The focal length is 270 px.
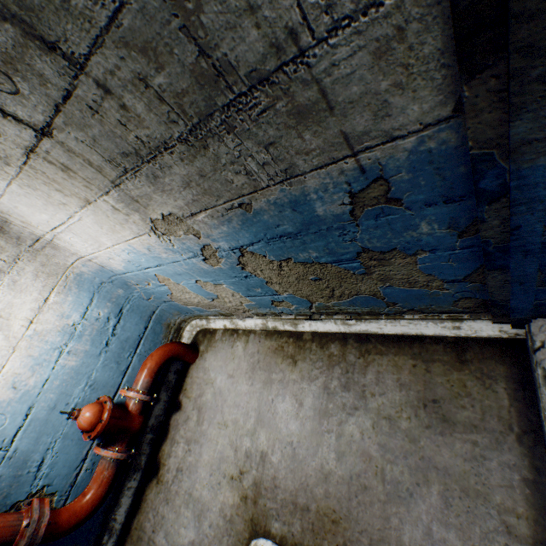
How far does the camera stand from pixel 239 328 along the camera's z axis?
312 cm

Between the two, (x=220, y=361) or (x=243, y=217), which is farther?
(x=220, y=361)

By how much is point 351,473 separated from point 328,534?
378 millimetres

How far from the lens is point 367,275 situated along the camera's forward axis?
5.29ft

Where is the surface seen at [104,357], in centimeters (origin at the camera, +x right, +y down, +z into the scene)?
(-174, 87, 282)

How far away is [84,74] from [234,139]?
510mm

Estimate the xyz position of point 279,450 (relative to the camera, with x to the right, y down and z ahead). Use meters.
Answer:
(0.05, 1.44, 2.20)

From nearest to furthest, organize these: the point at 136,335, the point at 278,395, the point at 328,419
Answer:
the point at 328,419 < the point at 278,395 < the point at 136,335

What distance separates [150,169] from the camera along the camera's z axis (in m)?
1.24

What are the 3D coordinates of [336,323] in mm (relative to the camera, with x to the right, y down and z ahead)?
(547, 437, 2350)

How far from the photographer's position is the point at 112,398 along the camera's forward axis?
260 centimetres

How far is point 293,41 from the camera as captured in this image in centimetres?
69

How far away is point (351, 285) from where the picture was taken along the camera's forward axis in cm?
177

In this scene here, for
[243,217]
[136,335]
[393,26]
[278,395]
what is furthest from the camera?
[136,335]

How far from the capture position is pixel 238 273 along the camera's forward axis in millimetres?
2018

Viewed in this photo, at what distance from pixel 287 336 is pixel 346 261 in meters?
1.39

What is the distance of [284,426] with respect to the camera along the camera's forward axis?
2.28 m

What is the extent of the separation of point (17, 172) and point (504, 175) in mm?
2219

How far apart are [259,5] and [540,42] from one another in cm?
60

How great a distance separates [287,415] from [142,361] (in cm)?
181

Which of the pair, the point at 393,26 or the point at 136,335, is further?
the point at 136,335

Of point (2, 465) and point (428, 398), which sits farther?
point (2, 465)

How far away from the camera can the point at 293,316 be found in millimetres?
2578
